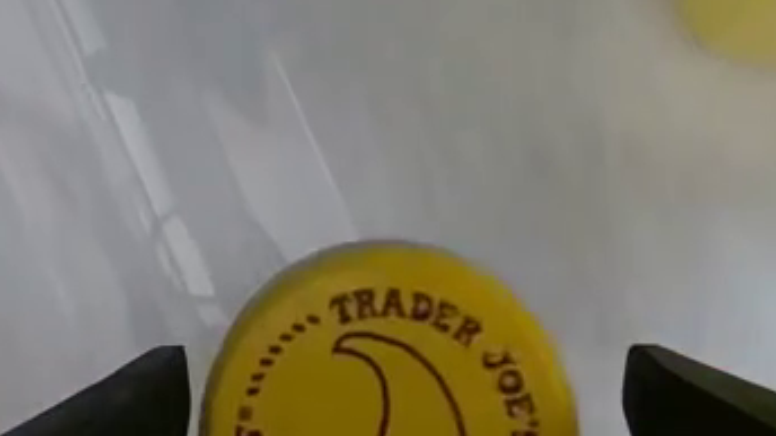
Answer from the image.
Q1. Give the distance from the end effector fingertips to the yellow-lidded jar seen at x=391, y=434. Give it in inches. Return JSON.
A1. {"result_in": 1}

